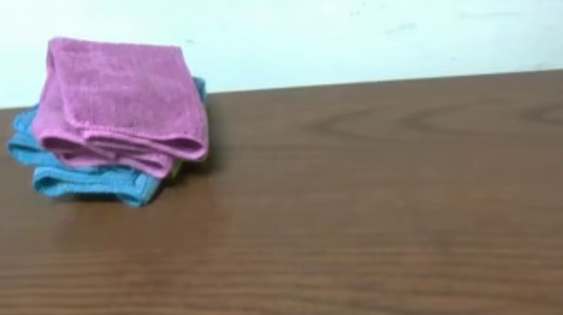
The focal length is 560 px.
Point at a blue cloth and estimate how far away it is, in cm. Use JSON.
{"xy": [59, 179], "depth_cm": 43.5}
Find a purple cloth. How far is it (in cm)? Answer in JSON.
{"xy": [121, 116], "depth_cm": 41.8}
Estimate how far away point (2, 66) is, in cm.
64.4
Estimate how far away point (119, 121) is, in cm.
41.4
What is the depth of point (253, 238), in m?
0.40
